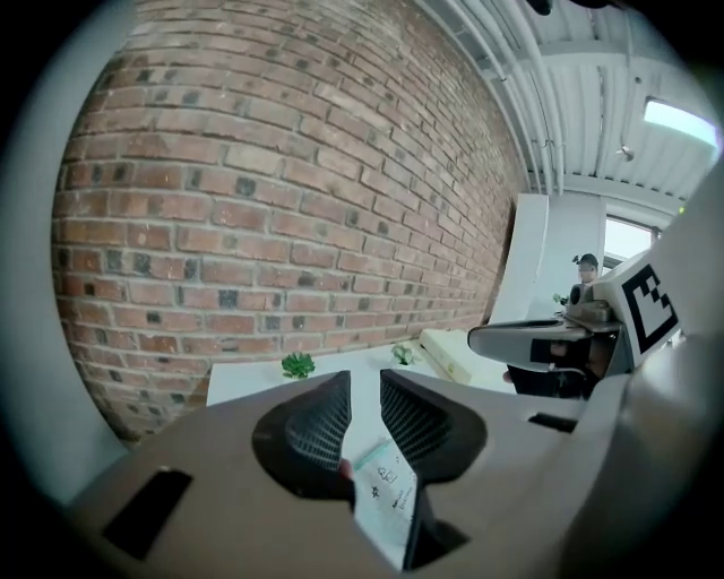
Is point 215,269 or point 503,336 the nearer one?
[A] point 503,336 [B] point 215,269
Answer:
[A] point 503,336
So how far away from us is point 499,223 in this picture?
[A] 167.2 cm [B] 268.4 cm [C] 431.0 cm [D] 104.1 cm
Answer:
[D] 104.1 cm
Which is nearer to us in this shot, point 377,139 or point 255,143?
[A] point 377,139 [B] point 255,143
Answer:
[B] point 255,143
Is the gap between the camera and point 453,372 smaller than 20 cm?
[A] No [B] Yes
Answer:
[A] No
